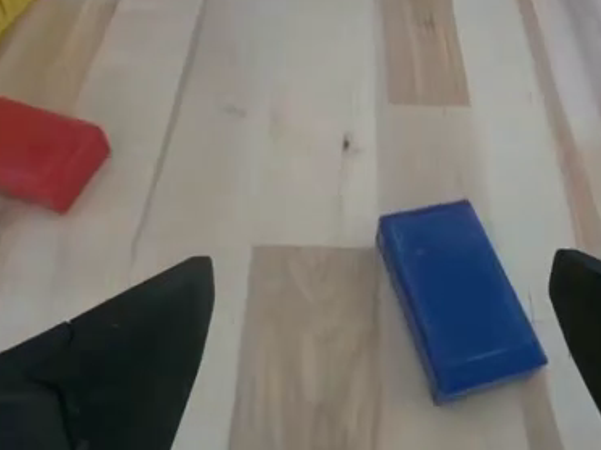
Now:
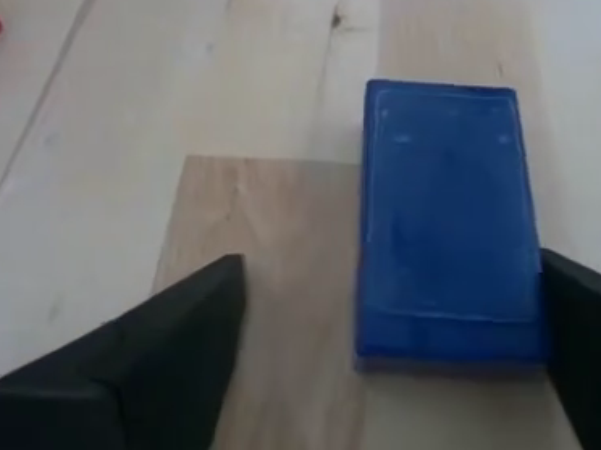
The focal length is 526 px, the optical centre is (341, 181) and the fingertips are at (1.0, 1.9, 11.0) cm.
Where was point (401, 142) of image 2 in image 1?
[419, 255]
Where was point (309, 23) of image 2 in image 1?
[327, 147]
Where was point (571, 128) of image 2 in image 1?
[506, 221]
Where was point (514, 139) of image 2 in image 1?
[481, 235]
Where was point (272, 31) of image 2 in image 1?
[302, 153]
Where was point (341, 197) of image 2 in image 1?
[358, 271]
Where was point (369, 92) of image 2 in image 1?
[384, 220]
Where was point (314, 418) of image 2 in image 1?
[351, 414]
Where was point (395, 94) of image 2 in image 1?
[403, 221]
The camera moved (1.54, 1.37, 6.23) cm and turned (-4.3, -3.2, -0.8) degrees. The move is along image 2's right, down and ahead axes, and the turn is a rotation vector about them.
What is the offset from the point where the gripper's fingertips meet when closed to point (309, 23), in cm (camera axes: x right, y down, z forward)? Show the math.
Same point in image 1: (327, 147)
Lens distortion: small
With the camera's turn undone = (327, 147) rotated by (4.3, 3.2, 0.8) degrees = (357, 107)
Parallax in y = 107 − 23 = 84 px
Pixels from centre = 107 − 181 = -74 px
Depth = (focal length × move down − pixels from centre × move ahead) ÷ parallax = (526 × 1.37 − (-74) × 6.23) ÷ 84 = (720.62 − (-461.02)) ÷ 84 = 1181.64 ÷ 84 = 14.1 cm
Right of the camera = (x − centre x) × depth ÷ focal length = (309 − 341) × 14.1 ÷ 526 = -0.9 cm
Down from the camera = (y − centre y) × depth ÷ focal length = (23 − 181) × 14.1 ÷ 526 = -4.2 cm
Offset = (right, down, depth) − fingertips = (-0.9, -4.2, 14.1) − (1.0, 1.9, 11.0) = (-1.9, -6.1, 3.1) cm
Would the fingertips close on that exact spot? no
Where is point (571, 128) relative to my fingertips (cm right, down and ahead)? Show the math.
Same point in image 1: (506, 221)
Lens distortion: small
With the camera's turn undone = (506, 221) rotated by (4.3, 3.2, 0.8) degrees = (538, 184)
Parallax in y = 184 − 128 = 56 px
Pixels from centre = 184 − 181 = 3 px
Depth = (focal length × move down − pixels from centre × move ahead) ÷ parallax = (526 × 1.37 − 3 × 6.23) ÷ 56 = (720.62 − 18.69) ÷ 56 = 701.93 ÷ 56 = 12.5 cm
Right of the camera = (x − centre x) × depth ÷ focal length = (571 − 341) × 12.5 ÷ 526 = 5.5 cm
Down from the camera = (y − centre y) × depth ÷ focal length = (128 − 181) × 12.5 ÷ 526 = -1.3 cm
Offset = (right, down, depth) − fingertips = (5.5, -1.3, 12.5) − (1.0, 1.9, 11.0) = (4.5, -3.2, 1.5) cm
Would the fingertips close on that exact spot? no
